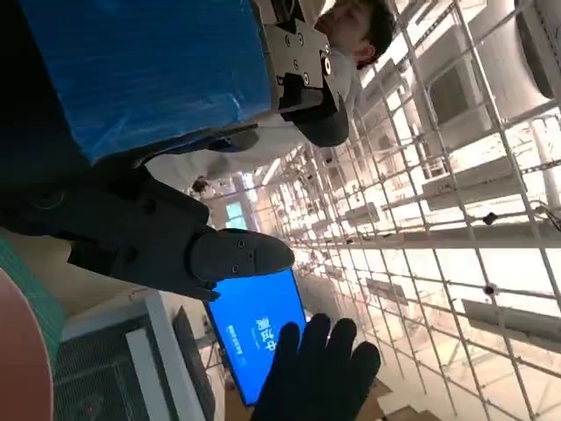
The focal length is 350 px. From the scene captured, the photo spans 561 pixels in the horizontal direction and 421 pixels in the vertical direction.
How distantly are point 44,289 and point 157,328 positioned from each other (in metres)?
0.57

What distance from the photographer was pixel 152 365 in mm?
1020

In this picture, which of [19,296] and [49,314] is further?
[49,314]

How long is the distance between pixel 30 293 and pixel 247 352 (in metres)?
0.86

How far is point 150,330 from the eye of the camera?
105.0cm

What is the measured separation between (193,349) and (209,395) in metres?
0.18

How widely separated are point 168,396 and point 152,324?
0.22m

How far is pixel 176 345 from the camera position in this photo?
3.412 ft

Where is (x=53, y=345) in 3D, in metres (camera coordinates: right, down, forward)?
(-0.324, 0.189, 0.486)

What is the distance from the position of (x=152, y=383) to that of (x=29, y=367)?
0.83m

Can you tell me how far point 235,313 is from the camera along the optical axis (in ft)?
3.95

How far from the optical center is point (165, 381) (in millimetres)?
1033

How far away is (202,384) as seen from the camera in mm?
1167

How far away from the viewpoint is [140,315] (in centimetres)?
113.4

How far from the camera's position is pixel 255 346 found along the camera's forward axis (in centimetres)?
121.2

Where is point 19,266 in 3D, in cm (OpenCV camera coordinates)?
(-35.3, 7.3, 46.2)

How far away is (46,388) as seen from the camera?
291 millimetres

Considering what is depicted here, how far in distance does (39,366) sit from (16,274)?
21.4 centimetres

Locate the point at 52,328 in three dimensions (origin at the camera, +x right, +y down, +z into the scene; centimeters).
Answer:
(-33.2, 16.9, 49.7)
